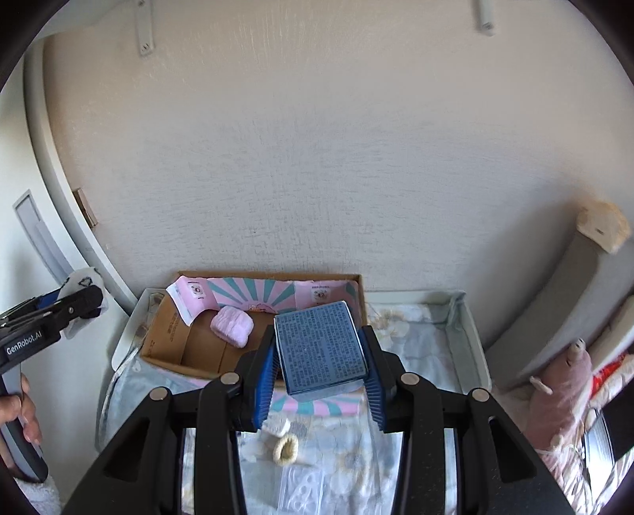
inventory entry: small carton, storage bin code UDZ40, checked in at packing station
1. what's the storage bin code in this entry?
the storage bin code is UDZ40.
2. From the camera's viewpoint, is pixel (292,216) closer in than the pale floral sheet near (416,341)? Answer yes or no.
yes
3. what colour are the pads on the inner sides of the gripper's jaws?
dark blue
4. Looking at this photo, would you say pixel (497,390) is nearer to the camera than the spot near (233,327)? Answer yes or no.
no
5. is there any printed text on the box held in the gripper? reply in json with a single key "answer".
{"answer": "yes"}
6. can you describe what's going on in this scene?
a black gripper is holding a small blue box with printed text over an open cardboard box with pink and teal striped flaps. the cardboard box sits on a pale patterned fabric surface against a plain light wall. at the left, a hand is holding another black tool, and there's a pink soft-looking item over on the right.
